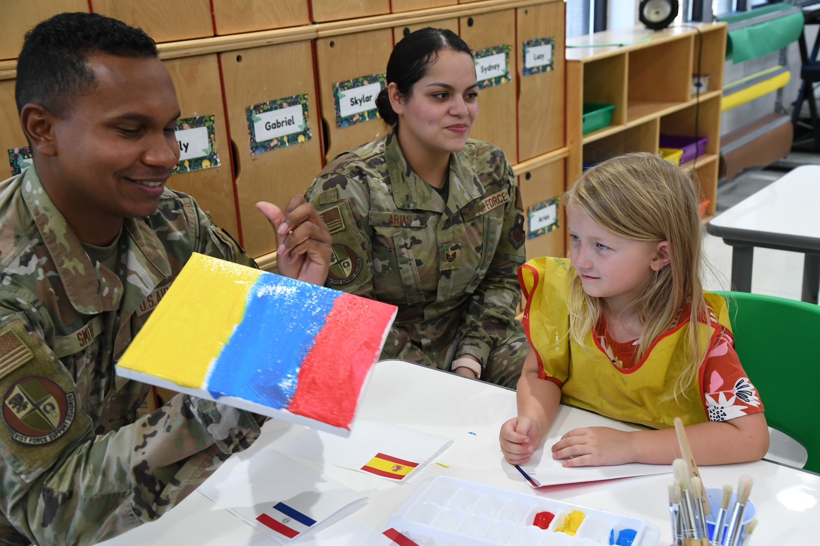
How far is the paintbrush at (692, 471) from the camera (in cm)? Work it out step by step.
Edge pixels: (674, 417), (707, 514)
Actual size across the view ≈ 10.7 cm
Size in the image = √((707 − 674)² + (514 − 417)²) = 102 px
Focal length ≈ 690 px
Depth = focal length × actual size ÷ size in the image = 690 × 10.7 ÷ 102 = 72.4 cm
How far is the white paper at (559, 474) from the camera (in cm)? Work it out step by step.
Edge pixels: (527, 480), (671, 465)
Actual size across the view ≈ 22.4 cm
Size in the image = √((671 − 527)² + (480 − 465)²) = 145 px
Depth = focal length × actual size ÷ size in the image = 690 × 22.4 ÷ 145 = 106.6 cm
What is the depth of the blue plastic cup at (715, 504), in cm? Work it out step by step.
Edge pixels: (710, 486), (710, 538)
Actual size across the view ≈ 5.9 cm
Size in the image = 538 − 486 = 52 px
Depth = focal length × actual size ÷ size in the image = 690 × 5.9 ÷ 52 = 78.3 cm
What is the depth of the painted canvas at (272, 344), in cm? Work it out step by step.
Edge pixels: (149, 316), (368, 374)
Actual size across the view ≈ 26.9 cm
Size in the image = √((368 − 149)² + (374 − 316)²) = 227 px
Depth = focal length × actual size ÷ size in the image = 690 × 26.9 ÷ 227 = 81.8 cm
